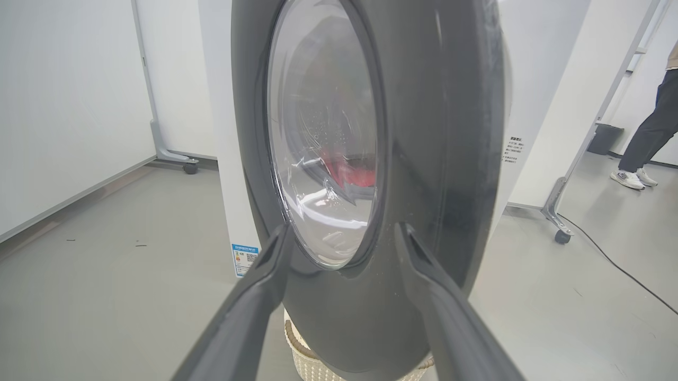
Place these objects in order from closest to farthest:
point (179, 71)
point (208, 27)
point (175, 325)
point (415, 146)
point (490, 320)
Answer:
point (415, 146)
point (208, 27)
point (175, 325)
point (490, 320)
point (179, 71)

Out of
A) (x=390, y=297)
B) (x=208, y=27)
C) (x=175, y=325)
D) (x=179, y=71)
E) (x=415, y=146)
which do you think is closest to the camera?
(x=415, y=146)

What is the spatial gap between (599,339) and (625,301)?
22.3 cm

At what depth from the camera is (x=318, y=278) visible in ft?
0.778

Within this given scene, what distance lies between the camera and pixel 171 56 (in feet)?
2.573

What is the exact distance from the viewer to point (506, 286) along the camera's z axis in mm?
677

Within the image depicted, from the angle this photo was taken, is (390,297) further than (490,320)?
No

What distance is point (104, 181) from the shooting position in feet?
2.487

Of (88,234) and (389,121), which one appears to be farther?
(88,234)

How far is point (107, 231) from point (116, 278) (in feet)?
0.615

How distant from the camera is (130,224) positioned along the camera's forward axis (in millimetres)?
681

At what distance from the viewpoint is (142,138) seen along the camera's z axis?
857mm

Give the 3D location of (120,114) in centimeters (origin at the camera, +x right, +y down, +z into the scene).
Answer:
(-67.0, -21.7, 76.5)

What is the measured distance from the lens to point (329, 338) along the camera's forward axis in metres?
0.221

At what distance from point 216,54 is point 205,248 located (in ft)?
1.567

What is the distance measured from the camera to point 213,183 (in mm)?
912

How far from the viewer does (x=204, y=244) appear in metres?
0.659

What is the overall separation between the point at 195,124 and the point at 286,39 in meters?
0.804

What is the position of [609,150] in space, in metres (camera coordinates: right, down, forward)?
(2.042, -0.266, 1.876)

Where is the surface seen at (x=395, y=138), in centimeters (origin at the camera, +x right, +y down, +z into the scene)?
(2.7, -2.3, 12.8)

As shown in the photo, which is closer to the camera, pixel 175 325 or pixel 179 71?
pixel 175 325

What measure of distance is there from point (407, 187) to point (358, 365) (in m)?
0.146

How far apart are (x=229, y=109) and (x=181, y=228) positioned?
0.465 meters
